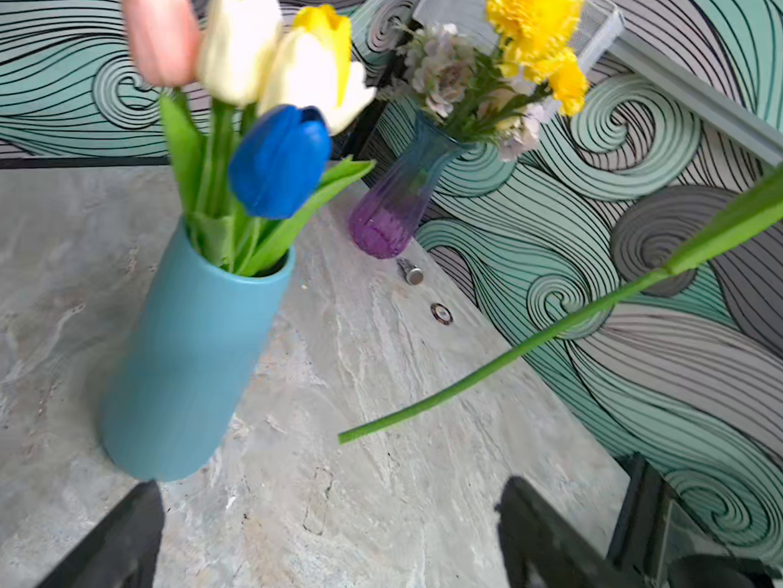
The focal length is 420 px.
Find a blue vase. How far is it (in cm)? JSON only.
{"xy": [173, 396], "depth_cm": 28.0}
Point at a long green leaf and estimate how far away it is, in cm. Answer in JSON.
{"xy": [348, 170], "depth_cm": 23.8}
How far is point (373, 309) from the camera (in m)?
0.616
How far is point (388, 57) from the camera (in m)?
0.831
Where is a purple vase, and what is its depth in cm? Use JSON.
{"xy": [385, 219], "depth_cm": 68.0}
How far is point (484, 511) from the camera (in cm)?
47.2
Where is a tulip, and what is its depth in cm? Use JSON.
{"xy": [157, 8], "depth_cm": 17.5}
